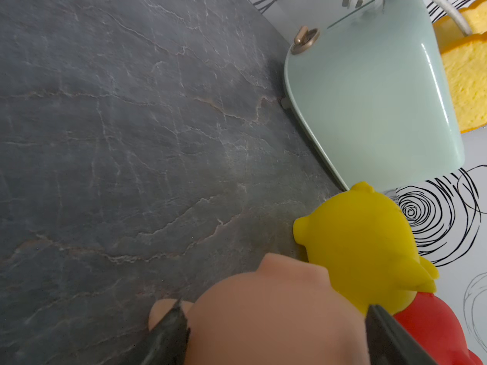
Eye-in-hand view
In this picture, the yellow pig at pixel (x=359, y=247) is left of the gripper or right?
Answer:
That's right.
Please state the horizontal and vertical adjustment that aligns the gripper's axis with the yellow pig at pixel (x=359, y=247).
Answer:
Go 0.072 m to the right and 0.067 m down.
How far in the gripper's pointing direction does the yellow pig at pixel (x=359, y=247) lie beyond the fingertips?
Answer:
Looks like 0.105 m.
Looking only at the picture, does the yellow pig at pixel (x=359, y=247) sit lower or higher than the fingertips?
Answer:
In the picture, the yellow pig at pixel (x=359, y=247) appears higher than the fingertips.
